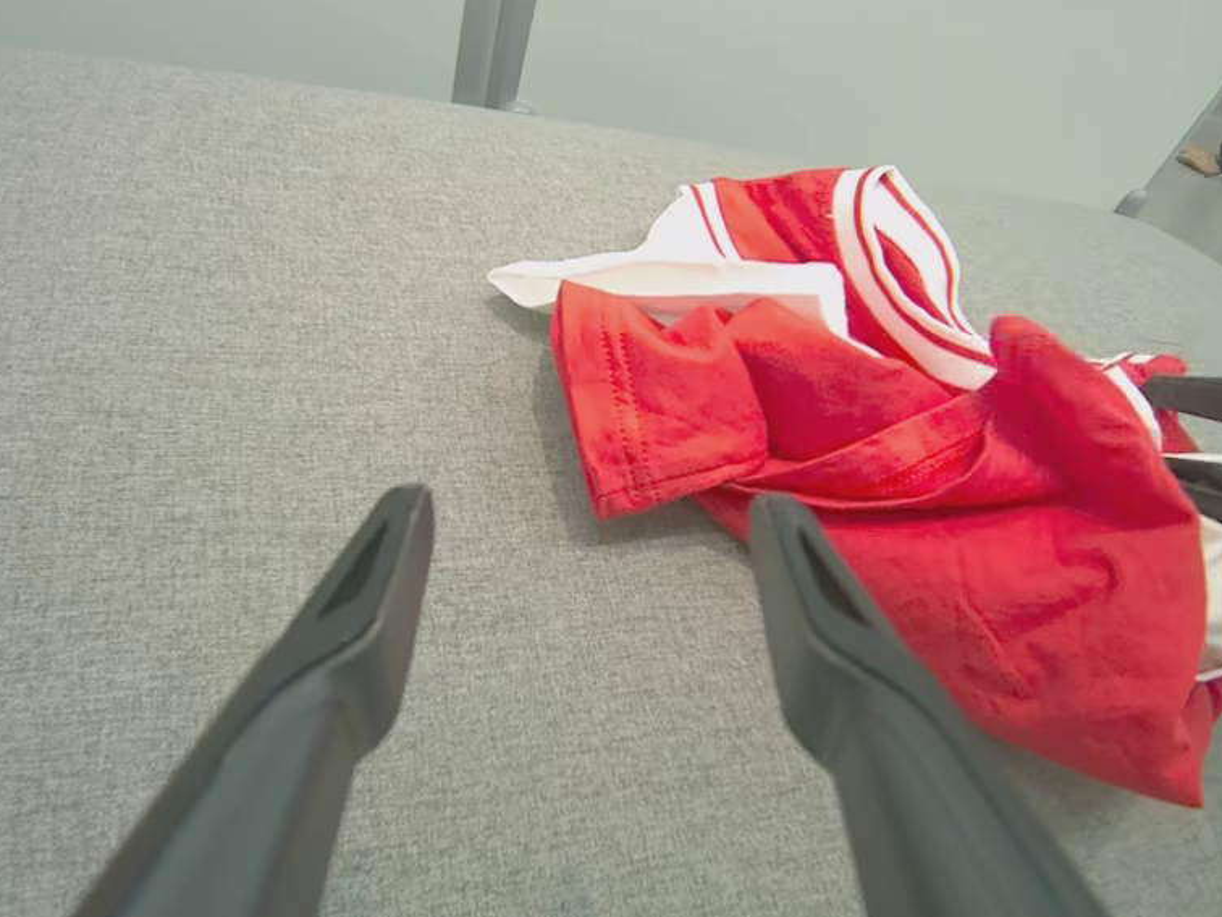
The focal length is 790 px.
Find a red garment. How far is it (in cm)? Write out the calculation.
Pixel: (999, 503)
Endpoints: (572, 283), (1203, 634)
Span in pixels = √((1203 − 572)² + (634 − 283)²) = 722 px
Actual span ≈ 17.9 cm
Distance from the camera = focal length × actual span ÷ span in pixels = 790 × 17.9 ÷ 722 = 19.6 cm
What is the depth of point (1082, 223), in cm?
55.1
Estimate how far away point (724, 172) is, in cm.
42.4
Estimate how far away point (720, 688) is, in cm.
20.2
